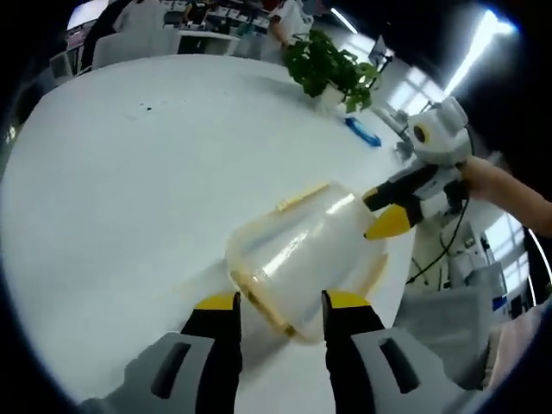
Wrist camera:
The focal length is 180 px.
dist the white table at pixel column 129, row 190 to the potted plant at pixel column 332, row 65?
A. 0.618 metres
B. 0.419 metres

A.

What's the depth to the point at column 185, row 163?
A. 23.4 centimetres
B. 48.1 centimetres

A.

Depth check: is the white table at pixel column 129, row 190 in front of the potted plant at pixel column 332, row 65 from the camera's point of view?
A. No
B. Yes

B.

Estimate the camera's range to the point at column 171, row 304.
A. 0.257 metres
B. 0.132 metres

B.

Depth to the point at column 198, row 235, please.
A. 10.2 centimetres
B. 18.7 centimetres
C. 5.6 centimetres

B.

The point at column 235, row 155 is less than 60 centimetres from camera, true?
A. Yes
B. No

A.

